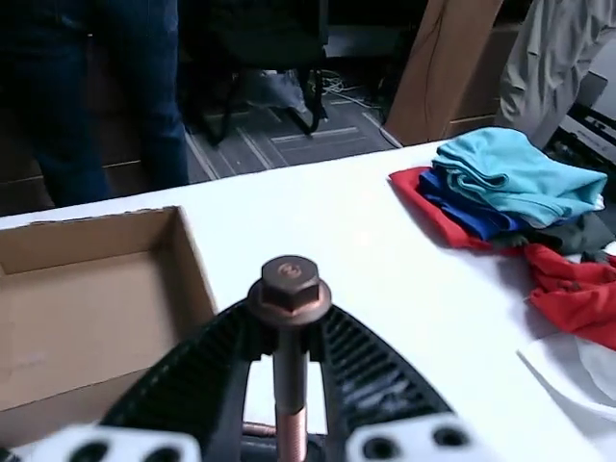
Estimate the true distance between the open box at (x=88, y=290) and the copper bolt at (x=290, y=294). Answer in cm. Round it.
Answer: 31
What is the depth value of the copper bolt at (x=290, y=294)? Answer in cm. Round it.
Answer: 11
Okay, the open box at (x=88, y=290) versus the spot at (x=33, y=42): which one's closer to the camera?
Answer: open box at (x=88, y=290)
Which is closer to where the photo was taken from, the spot at (x=451, y=145) or the spot at (x=238, y=231)?
Answer: spot at (x=238, y=231)
Less than 400 centimetres from the camera: is that where the spot at (x=350, y=99) is?
Answer: yep
Depth of the spot at (x=417, y=200) from the viewer? Answer in cm. Round it.
Answer: 53
what's the real distance the spot at (x=311, y=385) to the spot at (x=417, y=200)
Answer in cm. Round it.
Answer: 28
What's the z-distance of the spot at (x=93, y=289) from the camera? Answer in cm. Round it.
Answer: 37
